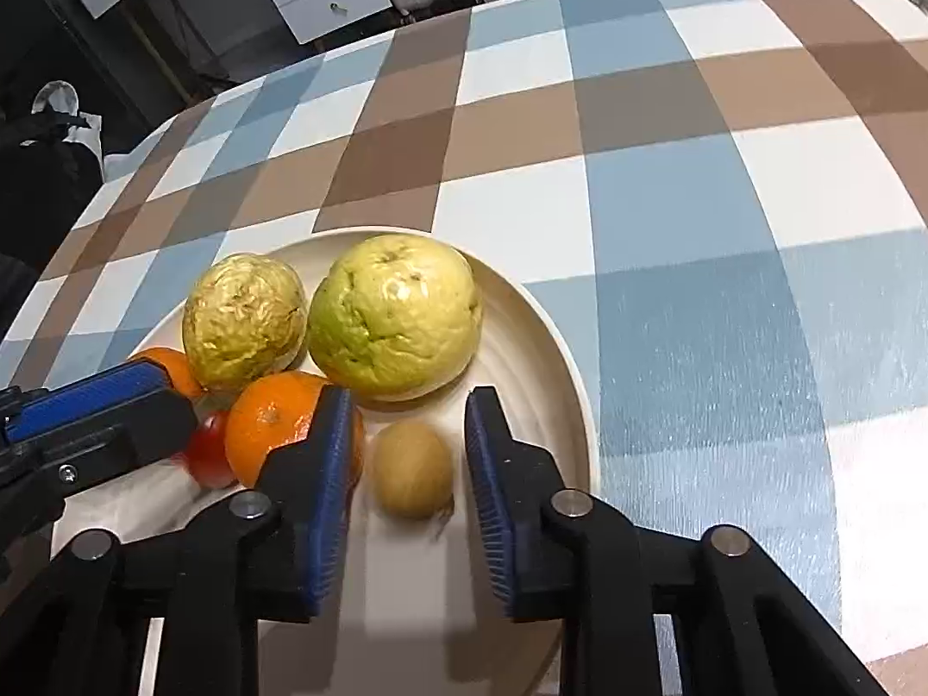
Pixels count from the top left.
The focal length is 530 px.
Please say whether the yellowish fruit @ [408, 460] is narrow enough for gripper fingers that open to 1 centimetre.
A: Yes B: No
B
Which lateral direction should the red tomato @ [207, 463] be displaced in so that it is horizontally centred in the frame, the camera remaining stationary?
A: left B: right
B
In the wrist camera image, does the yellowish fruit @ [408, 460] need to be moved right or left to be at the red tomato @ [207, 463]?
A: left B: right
A
